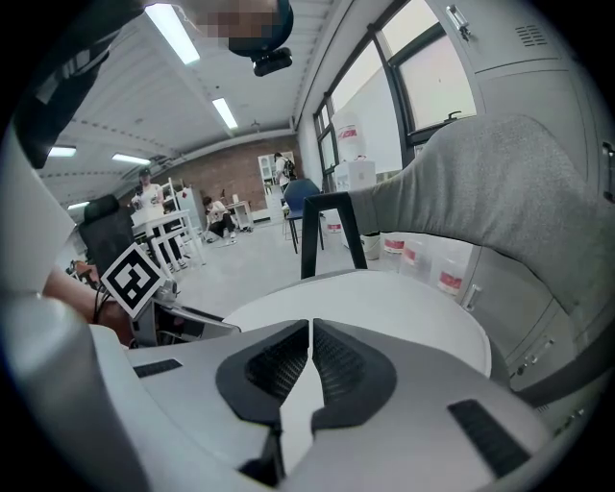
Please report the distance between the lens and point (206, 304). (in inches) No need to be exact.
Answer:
42 inches
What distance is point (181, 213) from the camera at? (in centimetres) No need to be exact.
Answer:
141 centimetres
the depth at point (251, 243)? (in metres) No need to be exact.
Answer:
2.43 metres
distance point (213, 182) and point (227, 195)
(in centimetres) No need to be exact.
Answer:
61 centimetres
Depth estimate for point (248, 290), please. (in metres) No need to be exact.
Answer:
1.18 metres
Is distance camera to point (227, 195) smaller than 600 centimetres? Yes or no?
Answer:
yes
